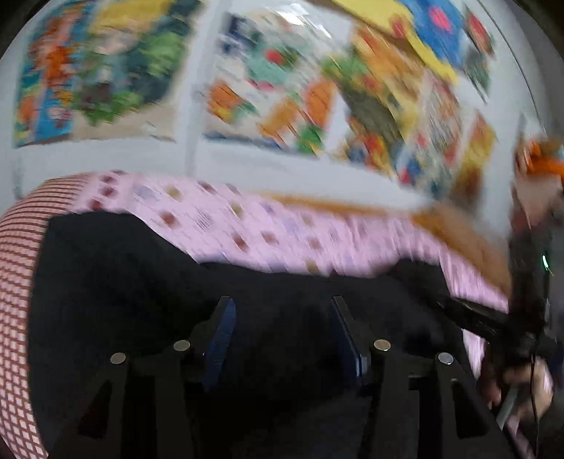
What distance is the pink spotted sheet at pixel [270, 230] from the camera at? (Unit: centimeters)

30.0

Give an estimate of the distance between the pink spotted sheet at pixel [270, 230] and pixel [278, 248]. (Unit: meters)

0.028

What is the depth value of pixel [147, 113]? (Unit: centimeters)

34.4

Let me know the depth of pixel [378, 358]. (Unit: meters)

0.067

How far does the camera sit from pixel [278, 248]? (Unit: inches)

11.2

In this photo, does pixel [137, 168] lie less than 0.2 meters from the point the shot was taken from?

no

